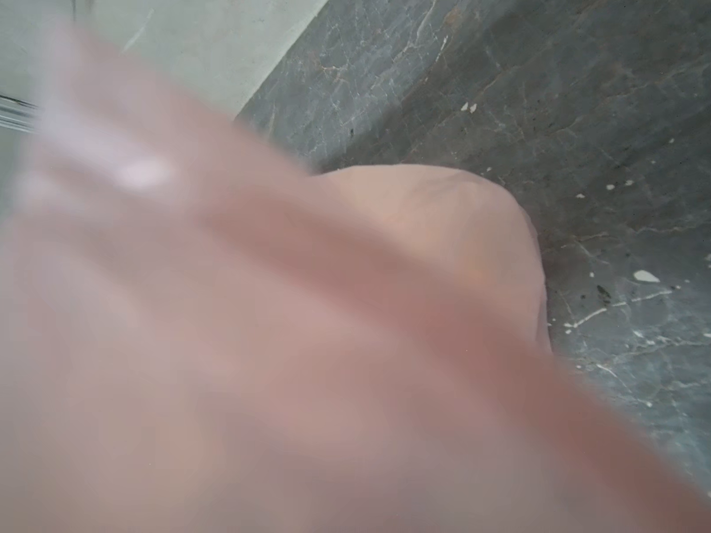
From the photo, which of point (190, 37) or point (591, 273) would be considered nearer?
point (591, 273)

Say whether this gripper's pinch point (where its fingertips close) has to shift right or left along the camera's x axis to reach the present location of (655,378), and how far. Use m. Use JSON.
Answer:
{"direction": "right", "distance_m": 0.145}

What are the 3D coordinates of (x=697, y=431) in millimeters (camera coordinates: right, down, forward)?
(155, 69, 130)

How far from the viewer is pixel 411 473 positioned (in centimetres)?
10.1

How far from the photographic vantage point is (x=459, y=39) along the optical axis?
0.227 meters

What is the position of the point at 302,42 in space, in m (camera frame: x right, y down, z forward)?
(-0.069, -0.278, 0.398)

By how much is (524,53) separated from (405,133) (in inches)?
3.95

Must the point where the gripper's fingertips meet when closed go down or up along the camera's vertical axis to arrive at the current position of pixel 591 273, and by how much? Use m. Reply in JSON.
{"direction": "up", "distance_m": 0.047}

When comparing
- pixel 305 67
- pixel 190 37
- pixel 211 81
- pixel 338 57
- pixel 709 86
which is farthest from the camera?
pixel 211 81

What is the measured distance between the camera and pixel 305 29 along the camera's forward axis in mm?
393

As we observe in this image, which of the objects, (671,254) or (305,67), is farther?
(305,67)

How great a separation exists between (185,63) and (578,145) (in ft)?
1.834

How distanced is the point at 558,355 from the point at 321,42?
396 millimetres

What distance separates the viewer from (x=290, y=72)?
1.379ft

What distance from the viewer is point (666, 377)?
0.138 m

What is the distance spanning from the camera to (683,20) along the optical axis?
0.140 metres

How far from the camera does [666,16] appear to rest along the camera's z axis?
0.144m

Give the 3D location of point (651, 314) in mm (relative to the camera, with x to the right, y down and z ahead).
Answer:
(147, 22, 143)

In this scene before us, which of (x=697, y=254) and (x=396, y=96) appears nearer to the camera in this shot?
(x=697, y=254)

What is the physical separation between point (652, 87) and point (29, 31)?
27.52 inches

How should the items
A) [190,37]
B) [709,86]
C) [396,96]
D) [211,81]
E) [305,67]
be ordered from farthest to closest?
[211,81] > [190,37] > [305,67] > [396,96] > [709,86]

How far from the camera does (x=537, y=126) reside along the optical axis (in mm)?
185

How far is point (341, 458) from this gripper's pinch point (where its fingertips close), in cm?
1.9

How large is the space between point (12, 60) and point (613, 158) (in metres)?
0.772

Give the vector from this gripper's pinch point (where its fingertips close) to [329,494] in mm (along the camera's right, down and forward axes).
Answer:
(-11, 23, 8)

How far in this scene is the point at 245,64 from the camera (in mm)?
487

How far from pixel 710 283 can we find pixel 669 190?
0.144 ft
